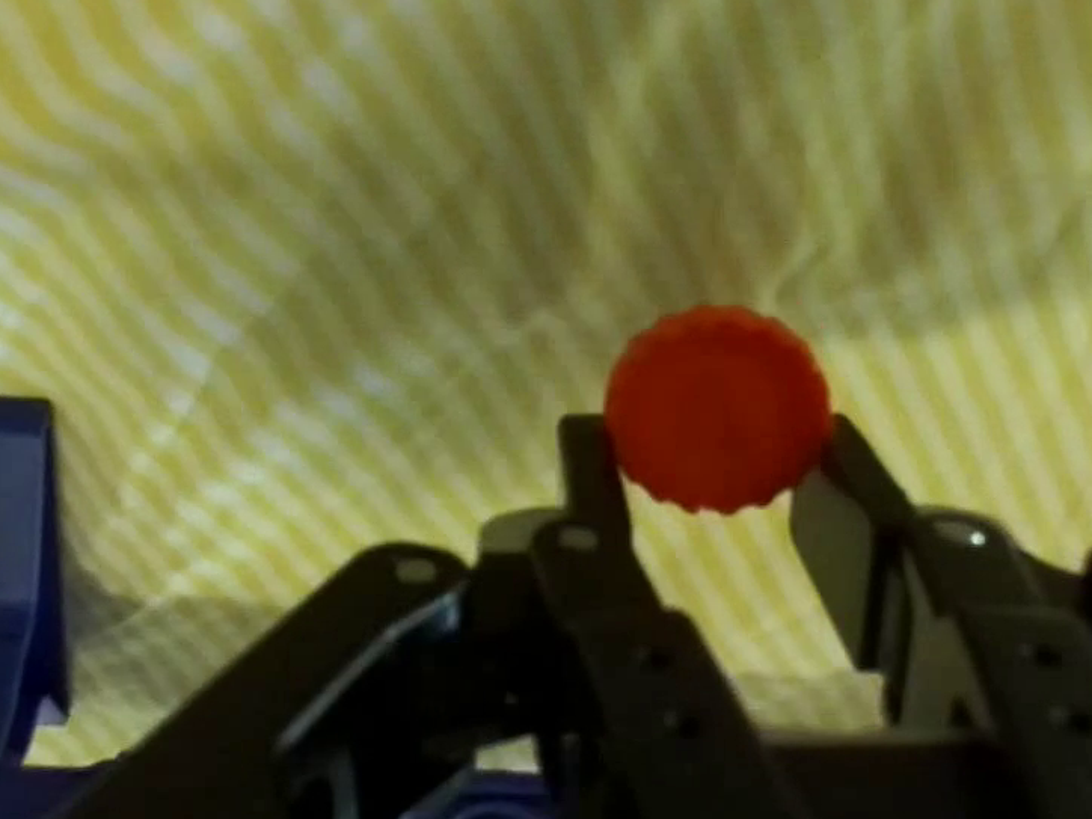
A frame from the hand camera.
<question>Can the hand, opened 4 centimetres, get around the red-orange disc at (718, 391)? (Y/N)</question>
<answer>Y</answer>
<question>depth of the red-orange disc at (718, 391)
Reply in plain English.</question>
<answer>The red-orange disc at (718, 391) sits about 15.0 centimetres away.</answer>
